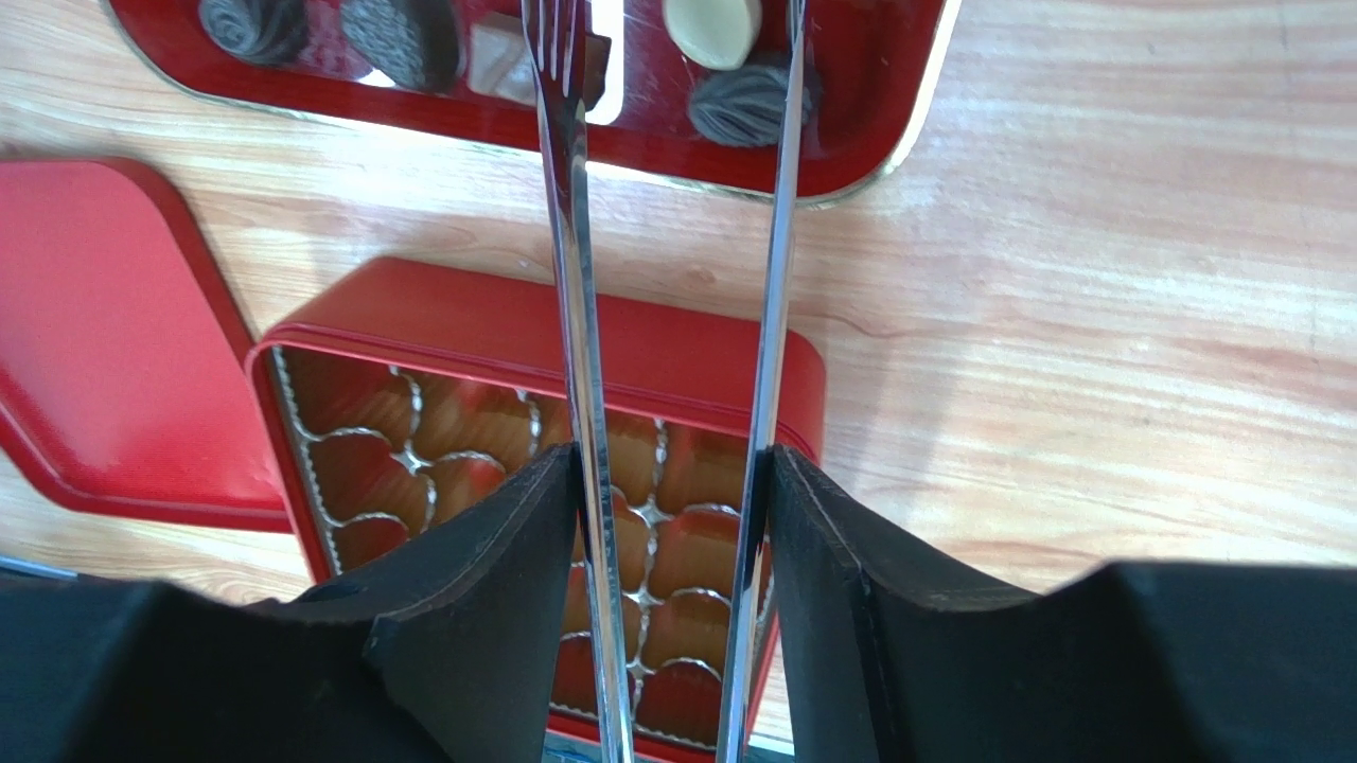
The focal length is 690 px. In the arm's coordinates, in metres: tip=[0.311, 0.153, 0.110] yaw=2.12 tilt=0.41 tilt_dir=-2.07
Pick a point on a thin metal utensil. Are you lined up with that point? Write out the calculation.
Thin metal utensil: pixel (756, 467)
Where the gripper would land: (730, 289)
Gap right in the image ≈ 0.020 m
Gap up in the image ≈ 0.005 m (measured in the arm's xy plane; from this camera angle, the point appears below the landing spot)
Image right, in the arm's axes = (cos(yaw), sin(yaw)) = (cos(2.12), sin(2.12)) = (-0.522, 0.853)
Image up, in the arm's axes = (-sin(yaw), cos(yaw)) = (-0.853, -0.522)
Move = gap right × image right + gap up × image up = 0.020 × (-0.522, 0.853) + 0.005 × (-0.853, -0.522) = (-0.015, 0.014) m
Target = tip + move = (0.311, 0.153) + (-0.015, 0.014) = (0.296, 0.167) m
Length of the move = √((-0.015)² + 0.014²) = 0.021 m
Lined up (within 0.02 m)? 0.021 ≥ 0.02, so no
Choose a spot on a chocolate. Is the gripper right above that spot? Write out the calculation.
Chocolate: pixel (266, 46)
Where the gripper would land: (730, 289)
Gap right in the image ≈ -0.140 m
Gap up in the image ≈ 0.076 m
Image right, in the arm's axes = (cos(yaw), sin(yaw)) = (cos(2.12), sin(2.12)) = (-0.522, 0.853)
Image up, in the arm's axes = (-sin(yaw), cos(yaw)) = (-0.853, -0.522)
Move = gap right × image right + gap up × image up = -0.140 × (-0.522, 0.853) + 0.076 × (-0.853, -0.522) = (0.008, -0.159) m
Target = tip + move = (0.311, 0.153) + (0.008, -0.159) = (0.319, -0.006) m
Length of the move = √(0.008² + (-0.159)²) = 0.159 m
Lined up (within 0.02 m)? 0.159 ≥ 0.02, so no
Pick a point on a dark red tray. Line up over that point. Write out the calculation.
Dark red tray: pixel (878, 38)
Where the gripper would land: (730, 289)
Gap right in the image ≈ 0.038 m
Gap up in the image ≈ 0.077 m
Image right, in the arm's axes = (cos(yaw), sin(yaw)) = (cos(2.12), sin(2.12)) = (-0.522, 0.853)
Image up, in the arm's axes = (-sin(yaw), cos(yaw)) = (-0.853, -0.522)
Move = gap right × image right + gap up × image up = 0.038 × (-0.522, 0.853) + 0.077 × (-0.853, -0.522) = (-0.086, -0.008) m
Target = tip + move = (0.311, 0.153) + (-0.086, -0.008) = (0.225, 0.145) m
Length of the move = √((-0.086)² + (-0.008)²) = 0.086 m
Lined up before moving (within 0.02 m)? 0.086 ≥ 0.02, so no
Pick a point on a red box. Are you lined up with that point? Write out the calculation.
Red box: pixel (143, 436)
Where the gripper would land: (730, 289)
Gap right in the image ≈ -0.298 m
Gap up in the image ≈ -0.105 m
Image right, in the arm's axes = (cos(yaw), sin(yaw)) = (cos(2.12), sin(2.12)) = (-0.522, 0.853)
Image up, in the arm's axes = (-sin(yaw), cos(yaw)) = (-0.853, -0.522)
Move = gap right × image right + gap up × image up = -0.298 × (-0.522, 0.853) + (-0.105) × (-0.853, -0.522) = (0.245, -0.199) m
Target = tip + move = (0.311, 0.153) + (0.245, -0.199) = (0.556, -0.046) m
Length of the move = √(0.245² + (-0.199)²) = 0.316 m
Lined up (within 0.02 m)? 0.316 ≥ 0.02, so no
